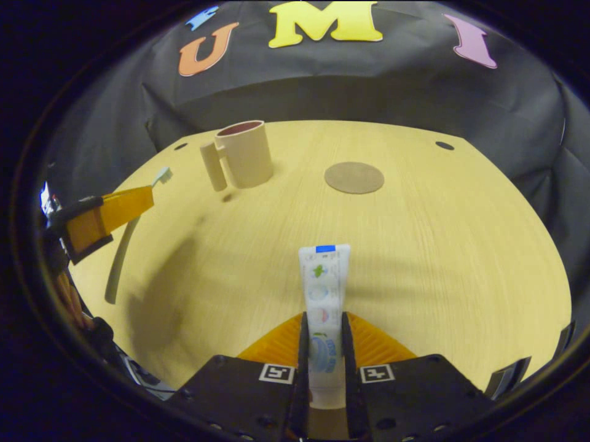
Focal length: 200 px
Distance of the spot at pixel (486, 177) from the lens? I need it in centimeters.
27.6
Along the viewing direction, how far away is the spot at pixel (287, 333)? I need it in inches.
4.2
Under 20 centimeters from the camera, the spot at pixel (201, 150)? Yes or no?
no
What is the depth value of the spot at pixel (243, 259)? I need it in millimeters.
213
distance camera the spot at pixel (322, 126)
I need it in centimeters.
51.4
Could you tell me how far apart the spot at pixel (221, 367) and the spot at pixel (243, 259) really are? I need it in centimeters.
15.6
